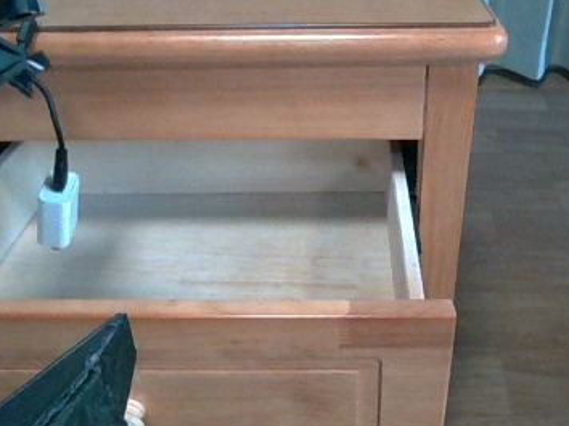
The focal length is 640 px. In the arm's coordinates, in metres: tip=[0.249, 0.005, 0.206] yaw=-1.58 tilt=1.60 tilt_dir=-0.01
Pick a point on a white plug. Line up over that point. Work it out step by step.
White plug: at (60, 206)
Going straight down, the gripper lands: below the picture
Offset right in the picture ~ -0.197 m
Offset up in the picture ~ 0.288 m
Picture right, in the arm's axes = (cos(yaw), sin(yaw)) = (cos(-1.58), sin(-1.58)) = (-0.009, -1.000)
Picture up, in the arm's axes = (-sin(yaw), cos(yaw)) = (1.000, -0.009)
Move = offset right * picture right + offset up * picture up = -0.197 * (-0.009, -1.000) + 0.288 * (1.000, -0.009) = (0.290, 0.194) m
Target = tip + move = (0.249, 0.005) + (0.290, 0.194) = (0.539, 0.199) m
Length of the move = sqrt(0.290**2 + 0.194**2) = 0.349 m
Lined up before the move (within 0.02 m)? 0.349 >= 0.02, so no
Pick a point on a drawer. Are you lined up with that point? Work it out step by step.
Drawer: at (259, 262)
Going straight down, the gripper lands: below the picture
Offset right in the picture ~ -0.079 m
Offset up in the picture ~ 0.360 m
Picture right, in the arm's axes = (cos(yaw), sin(yaw)) = (cos(-1.58), sin(-1.58)) = (-0.009, -1.000)
Picture up, in the arm's axes = (-sin(yaw), cos(yaw)) = (1.000, -0.009)
Move = offset right * picture right + offset up * picture up = -0.079 * (-0.009, -1.000) + 0.360 * (1.000, -0.009) = (0.361, 0.076) m
Target = tip + move = (0.249, 0.005) + (0.361, 0.076) = (0.610, 0.081) m
Length of the move = sqrt(0.361**2 + 0.076**2) = 0.369 m
Lined up (within 0.02 m)? 0.369 >= 0.02, so no
